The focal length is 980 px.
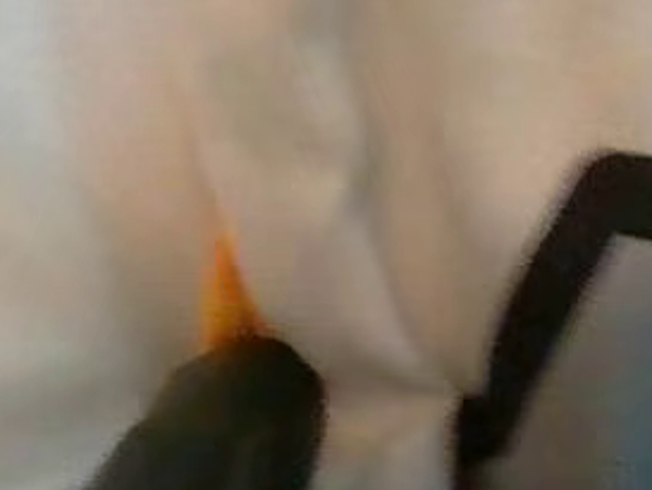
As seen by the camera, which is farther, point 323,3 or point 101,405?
point 101,405

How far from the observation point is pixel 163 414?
81 millimetres

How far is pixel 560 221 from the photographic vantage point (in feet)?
0.22

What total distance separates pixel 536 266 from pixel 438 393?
17 mm

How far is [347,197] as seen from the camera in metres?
0.08

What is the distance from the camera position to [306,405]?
0.09 meters

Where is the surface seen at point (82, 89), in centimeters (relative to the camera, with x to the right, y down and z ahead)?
(-2.0, -1.3, 8.7)

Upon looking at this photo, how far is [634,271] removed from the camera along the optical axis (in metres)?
0.07

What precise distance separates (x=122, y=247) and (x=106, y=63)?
1.7cm

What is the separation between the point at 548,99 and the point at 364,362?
29 millimetres

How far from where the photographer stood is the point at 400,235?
0.08 metres

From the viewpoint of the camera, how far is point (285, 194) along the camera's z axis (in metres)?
0.08

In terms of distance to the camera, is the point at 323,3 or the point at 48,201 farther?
the point at 48,201

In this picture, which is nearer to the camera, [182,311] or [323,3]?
[323,3]

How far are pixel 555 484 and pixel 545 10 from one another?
3.7 centimetres

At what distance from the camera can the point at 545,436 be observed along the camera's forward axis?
0.247 ft

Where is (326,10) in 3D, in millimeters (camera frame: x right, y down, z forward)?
(0, -16, 70)

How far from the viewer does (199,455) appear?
0.07 meters

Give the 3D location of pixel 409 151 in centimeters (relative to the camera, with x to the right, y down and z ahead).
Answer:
(0.6, -0.7, 7.3)
